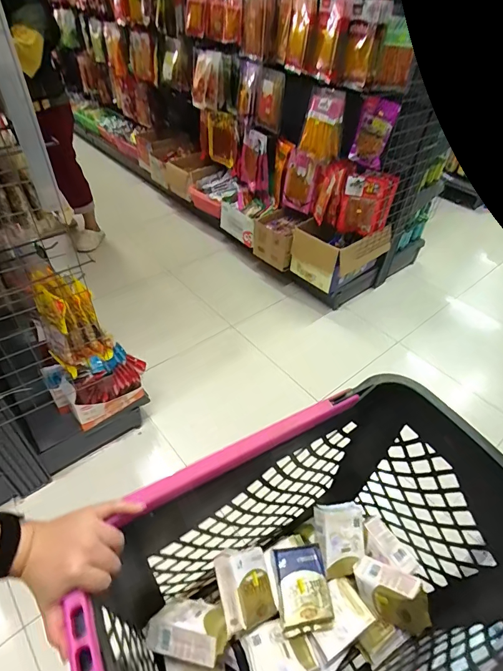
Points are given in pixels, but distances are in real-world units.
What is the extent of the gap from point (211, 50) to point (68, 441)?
7.338 ft

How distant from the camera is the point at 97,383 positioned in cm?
126.1

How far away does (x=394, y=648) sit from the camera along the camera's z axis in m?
0.67

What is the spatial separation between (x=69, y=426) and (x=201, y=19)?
2.27m

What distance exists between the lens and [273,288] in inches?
91.61

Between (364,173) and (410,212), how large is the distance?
461 millimetres

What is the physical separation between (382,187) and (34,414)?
163.7 cm

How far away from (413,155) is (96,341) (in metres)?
1.51

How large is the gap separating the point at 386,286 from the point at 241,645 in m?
2.04

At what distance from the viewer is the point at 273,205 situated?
217.5cm

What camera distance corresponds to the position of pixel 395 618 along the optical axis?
2.194 ft

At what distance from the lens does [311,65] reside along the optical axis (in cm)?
157.4

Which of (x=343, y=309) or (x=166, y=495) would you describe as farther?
(x=343, y=309)

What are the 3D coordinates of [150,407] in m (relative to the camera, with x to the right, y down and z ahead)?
(-0.395, 0.280, 1.475)

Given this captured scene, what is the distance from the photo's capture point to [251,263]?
7.956ft

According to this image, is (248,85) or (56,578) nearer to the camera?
(56,578)

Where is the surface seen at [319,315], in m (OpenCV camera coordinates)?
(0.361, -0.104, 2.003)

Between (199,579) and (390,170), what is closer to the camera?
(199,579)

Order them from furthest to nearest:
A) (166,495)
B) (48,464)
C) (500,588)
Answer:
(48,464) > (500,588) > (166,495)

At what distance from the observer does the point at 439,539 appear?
25.73 inches

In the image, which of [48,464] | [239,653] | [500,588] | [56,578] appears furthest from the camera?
[48,464]

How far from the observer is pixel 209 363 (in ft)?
5.50

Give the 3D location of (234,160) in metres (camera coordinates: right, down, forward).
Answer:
(-0.103, -1.084, 2.359)
